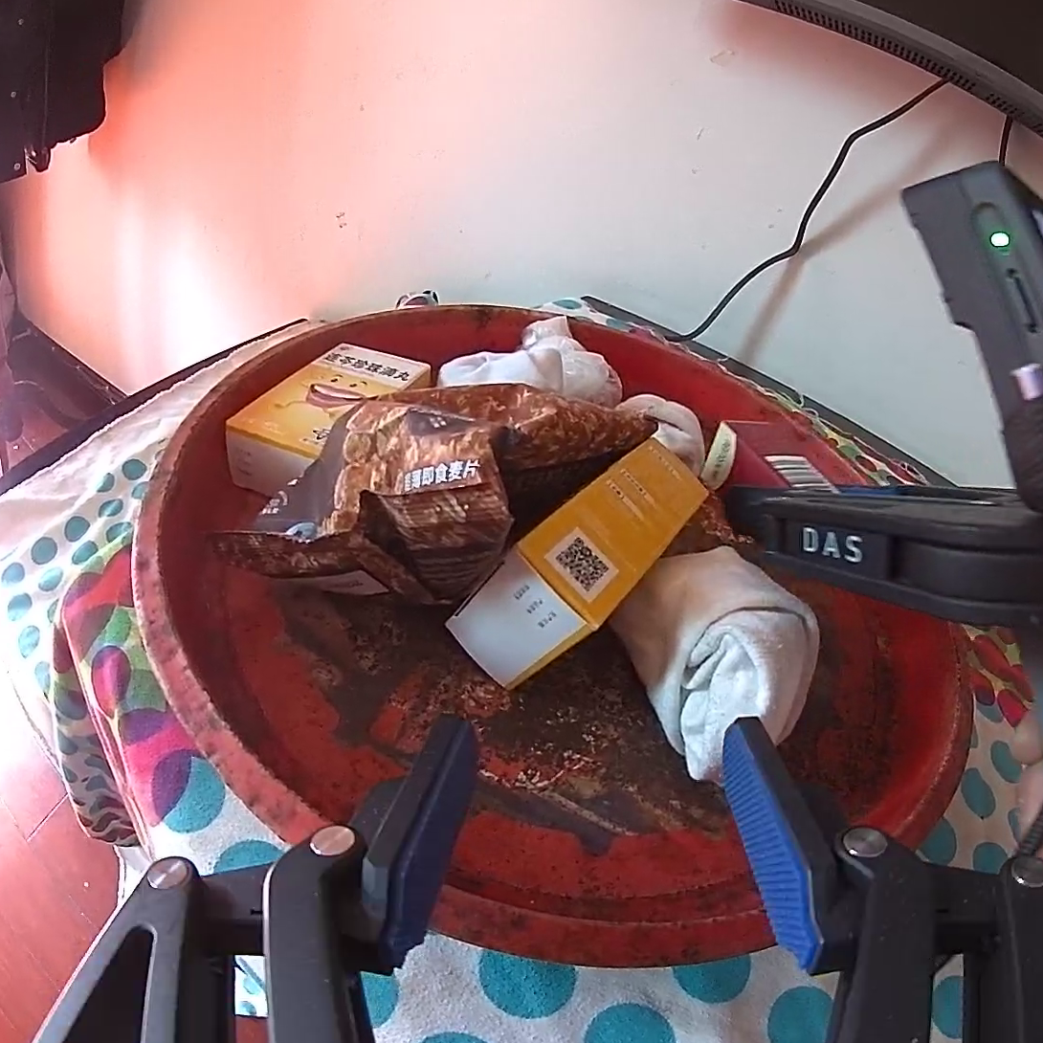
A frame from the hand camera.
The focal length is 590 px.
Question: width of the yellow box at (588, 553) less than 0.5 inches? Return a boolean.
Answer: False

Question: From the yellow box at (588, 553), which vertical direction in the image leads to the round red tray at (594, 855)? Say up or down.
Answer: down

